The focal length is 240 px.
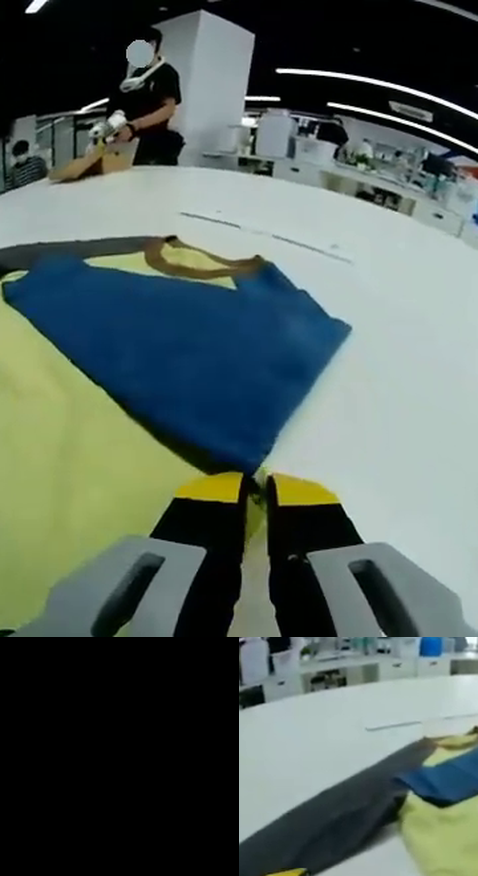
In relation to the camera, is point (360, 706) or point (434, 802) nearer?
point (434, 802)

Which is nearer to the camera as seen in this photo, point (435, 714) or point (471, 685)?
point (435, 714)

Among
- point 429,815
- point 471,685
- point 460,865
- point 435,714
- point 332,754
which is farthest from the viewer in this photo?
point 471,685

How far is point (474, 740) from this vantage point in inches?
16.49

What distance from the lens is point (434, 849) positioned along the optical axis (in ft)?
0.728

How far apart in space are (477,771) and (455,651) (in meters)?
4.106

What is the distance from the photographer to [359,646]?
18.504 ft

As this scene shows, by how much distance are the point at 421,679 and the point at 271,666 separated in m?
1.808

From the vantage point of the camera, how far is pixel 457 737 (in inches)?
17.35

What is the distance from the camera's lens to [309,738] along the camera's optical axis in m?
0.566

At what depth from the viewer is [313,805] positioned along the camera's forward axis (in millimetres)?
327

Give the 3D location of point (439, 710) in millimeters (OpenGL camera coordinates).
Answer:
(213, 125, -620)

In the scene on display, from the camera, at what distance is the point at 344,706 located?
77.1 centimetres

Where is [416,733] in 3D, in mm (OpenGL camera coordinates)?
(121, 48, -496)

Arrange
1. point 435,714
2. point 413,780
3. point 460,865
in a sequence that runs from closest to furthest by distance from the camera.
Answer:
point 460,865, point 413,780, point 435,714

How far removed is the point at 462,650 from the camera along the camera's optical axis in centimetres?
371.1

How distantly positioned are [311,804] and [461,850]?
0.205 meters

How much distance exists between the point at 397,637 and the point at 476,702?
202.8 cm

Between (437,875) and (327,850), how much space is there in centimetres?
11.9

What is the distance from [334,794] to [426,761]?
0.155 meters

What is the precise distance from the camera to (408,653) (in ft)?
7.912

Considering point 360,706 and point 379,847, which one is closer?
point 379,847

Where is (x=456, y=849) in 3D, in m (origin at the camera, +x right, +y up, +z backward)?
(0.093, -0.093, -0.213)
